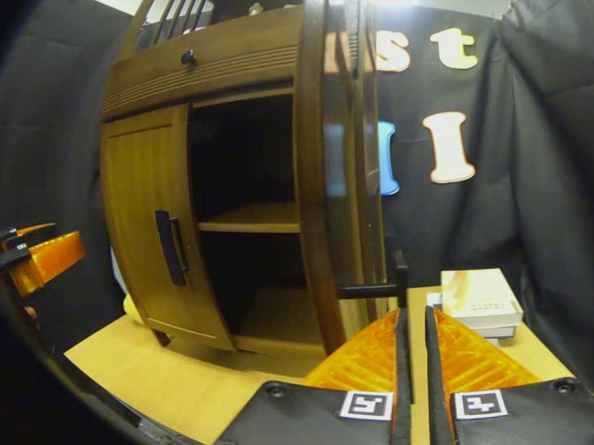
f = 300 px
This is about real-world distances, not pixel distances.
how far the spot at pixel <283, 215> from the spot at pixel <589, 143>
77.7 cm.
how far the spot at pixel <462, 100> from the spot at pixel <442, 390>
123.7 cm.
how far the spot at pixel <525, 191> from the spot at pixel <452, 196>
29.6 cm.
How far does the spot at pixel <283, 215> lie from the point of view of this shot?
51.1 cm.
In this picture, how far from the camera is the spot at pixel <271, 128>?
73.9 cm.
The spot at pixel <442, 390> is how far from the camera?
6.8 cm.
